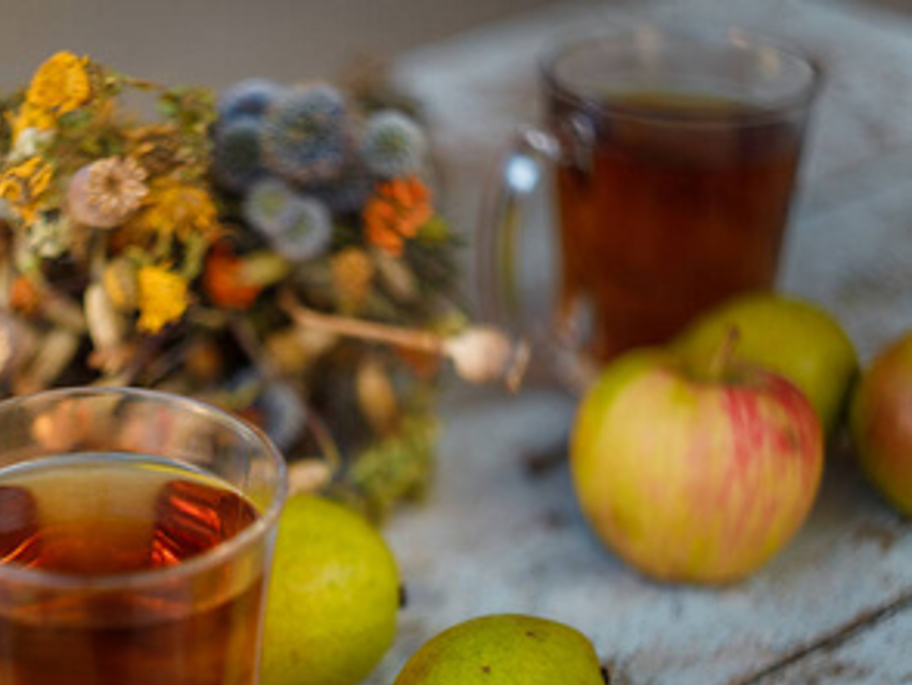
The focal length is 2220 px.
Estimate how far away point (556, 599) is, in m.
0.63
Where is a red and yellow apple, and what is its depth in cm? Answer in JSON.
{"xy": [693, 466], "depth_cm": 61.3}
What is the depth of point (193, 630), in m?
0.49
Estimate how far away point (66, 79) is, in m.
0.58
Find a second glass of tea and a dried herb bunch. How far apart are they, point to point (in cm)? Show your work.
Second glass of tea: at (649, 187), depth ~ 69.2 cm
Dried herb bunch: at (153, 271), depth ~ 61.2 cm
Difference in the image plane ~ 15.6 cm
Depth difference = 69.2 - 61.2 = 8.0 cm
Distance = sqrt(difference in the image plane**2 + depth difference**2) = sqrt(15.6**2 + 8.0**2) = 17.5 cm
